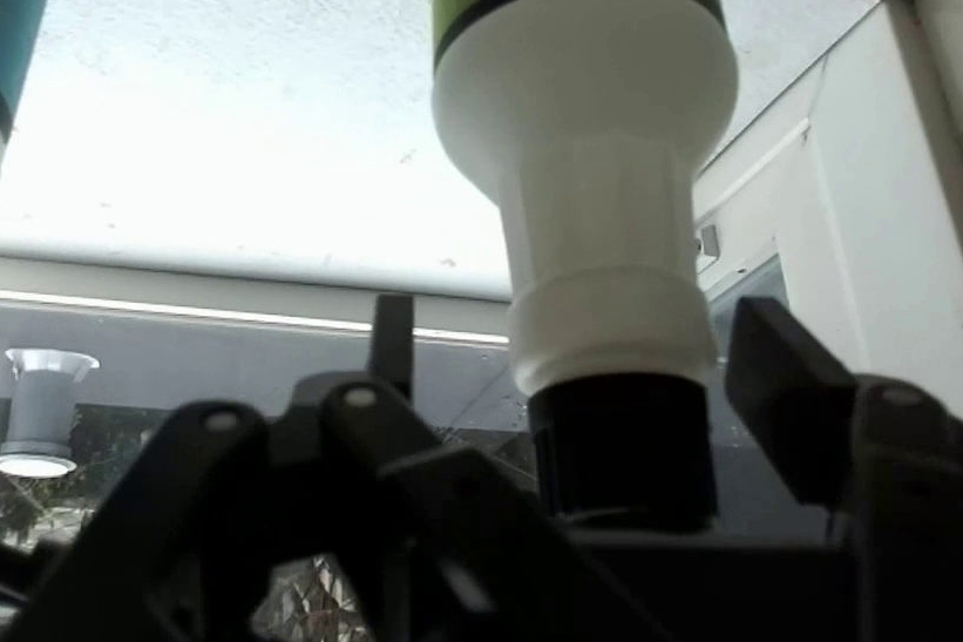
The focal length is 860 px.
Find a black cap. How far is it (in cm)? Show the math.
Pixel: (622, 452)
Edge pixels: (536, 463), (710, 447)
Apparent size = √((710 − 536)² + (463 − 447)²) = 175 px
Physical size ≈ 3.0 cm
Depth = focal length × physical size ÷ apparent size = 860 × 3.0 ÷ 175 = 14.7 cm
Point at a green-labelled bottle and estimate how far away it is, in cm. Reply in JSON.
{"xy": [592, 106], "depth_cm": 17.1}
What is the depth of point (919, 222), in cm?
30.9
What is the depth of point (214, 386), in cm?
68.1
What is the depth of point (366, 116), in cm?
39.9
